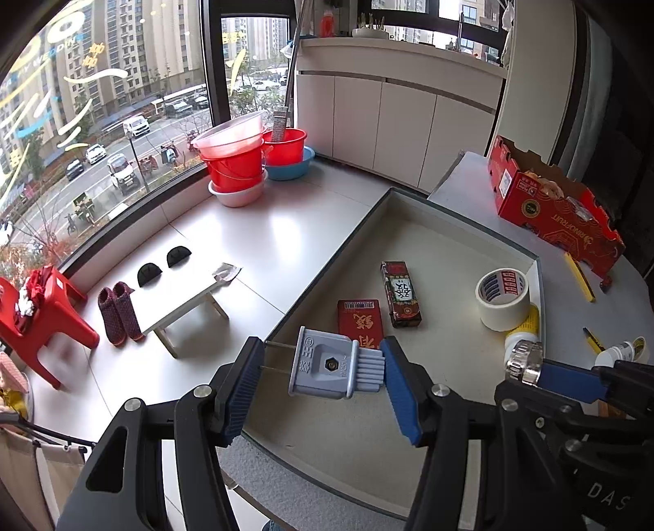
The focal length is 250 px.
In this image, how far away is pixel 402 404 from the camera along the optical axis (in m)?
0.079

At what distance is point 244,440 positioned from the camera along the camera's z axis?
141mm

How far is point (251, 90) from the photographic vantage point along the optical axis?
1.174 m

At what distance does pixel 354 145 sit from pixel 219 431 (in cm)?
151.4

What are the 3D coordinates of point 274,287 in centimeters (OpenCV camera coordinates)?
(-16.9, 3.3, 91.3)

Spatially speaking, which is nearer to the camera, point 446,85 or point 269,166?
point 446,85

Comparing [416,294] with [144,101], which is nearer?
[416,294]

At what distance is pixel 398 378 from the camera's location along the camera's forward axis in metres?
0.088

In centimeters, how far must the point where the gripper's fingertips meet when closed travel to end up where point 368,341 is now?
6.0

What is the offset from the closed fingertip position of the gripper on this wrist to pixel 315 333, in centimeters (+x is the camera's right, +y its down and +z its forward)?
(-0.2, -1.1, -2.1)

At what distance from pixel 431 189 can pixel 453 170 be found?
2.941ft

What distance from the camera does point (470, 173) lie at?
1.368 ft

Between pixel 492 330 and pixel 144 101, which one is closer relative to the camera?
pixel 492 330

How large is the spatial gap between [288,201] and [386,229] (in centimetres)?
107.7

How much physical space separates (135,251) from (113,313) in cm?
48.1

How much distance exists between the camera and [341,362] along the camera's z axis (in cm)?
10.6

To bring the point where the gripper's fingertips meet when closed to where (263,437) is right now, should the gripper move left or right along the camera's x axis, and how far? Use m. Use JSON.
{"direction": "left", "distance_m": 0.039}

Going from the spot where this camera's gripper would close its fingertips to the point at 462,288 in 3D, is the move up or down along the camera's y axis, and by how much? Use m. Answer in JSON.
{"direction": "up", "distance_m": 0.025}

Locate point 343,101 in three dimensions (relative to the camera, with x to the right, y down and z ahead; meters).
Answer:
(0.124, -0.989, 1.143)

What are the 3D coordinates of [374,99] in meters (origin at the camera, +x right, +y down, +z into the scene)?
(0.275, -0.927, 1.034)

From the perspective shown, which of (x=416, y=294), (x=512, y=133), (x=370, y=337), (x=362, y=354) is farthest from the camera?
(x=512, y=133)

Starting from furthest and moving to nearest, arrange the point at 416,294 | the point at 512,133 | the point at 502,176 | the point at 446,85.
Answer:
the point at 446,85
the point at 512,133
the point at 502,176
the point at 416,294

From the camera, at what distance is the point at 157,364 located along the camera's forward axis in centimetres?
69.0

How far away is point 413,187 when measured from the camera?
49.83 inches

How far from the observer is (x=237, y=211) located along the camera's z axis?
121.9 centimetres

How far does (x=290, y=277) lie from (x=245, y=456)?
32.42 inches

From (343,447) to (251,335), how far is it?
697mm
